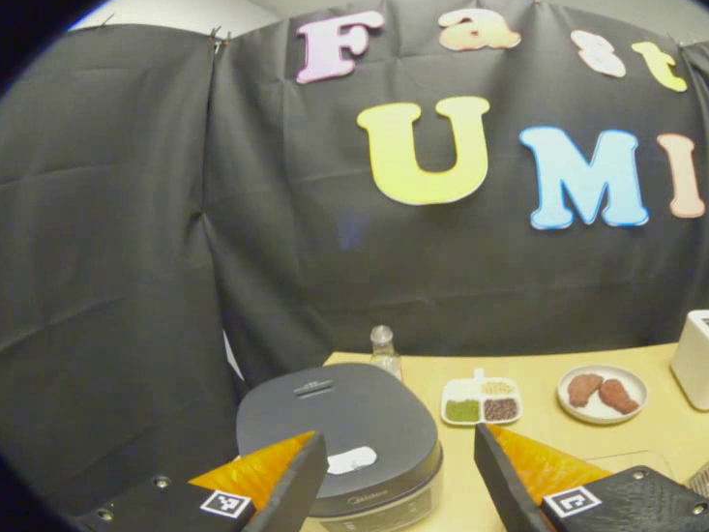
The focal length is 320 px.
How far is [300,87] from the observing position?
81.8cm

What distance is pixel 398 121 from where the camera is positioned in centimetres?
75.2

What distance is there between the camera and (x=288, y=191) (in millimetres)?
884

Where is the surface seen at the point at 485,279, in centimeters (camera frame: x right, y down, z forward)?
(34.1, 3.6, 75.7)

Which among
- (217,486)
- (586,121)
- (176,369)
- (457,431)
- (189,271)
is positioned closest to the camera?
(217,486)

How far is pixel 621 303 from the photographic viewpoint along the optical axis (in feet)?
2.065

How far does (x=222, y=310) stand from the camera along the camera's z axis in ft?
3.139

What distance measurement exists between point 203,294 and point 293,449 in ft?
2.941

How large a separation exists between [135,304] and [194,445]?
20.63 inches

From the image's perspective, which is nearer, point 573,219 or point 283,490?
point 283,490

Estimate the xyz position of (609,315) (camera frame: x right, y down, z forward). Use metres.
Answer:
(0.722, 0.152, 0.648)

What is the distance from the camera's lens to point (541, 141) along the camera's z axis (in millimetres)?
641

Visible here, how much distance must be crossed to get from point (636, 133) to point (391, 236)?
826mm

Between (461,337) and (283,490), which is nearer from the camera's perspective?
(283,490)

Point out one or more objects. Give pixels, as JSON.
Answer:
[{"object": "small clear bottle", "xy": [384, 350]}, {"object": "rice cooker", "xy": [352, 431]}]

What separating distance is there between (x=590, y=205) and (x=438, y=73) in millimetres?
592

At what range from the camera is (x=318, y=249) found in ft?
2.897

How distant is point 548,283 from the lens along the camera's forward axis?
0.702 meters
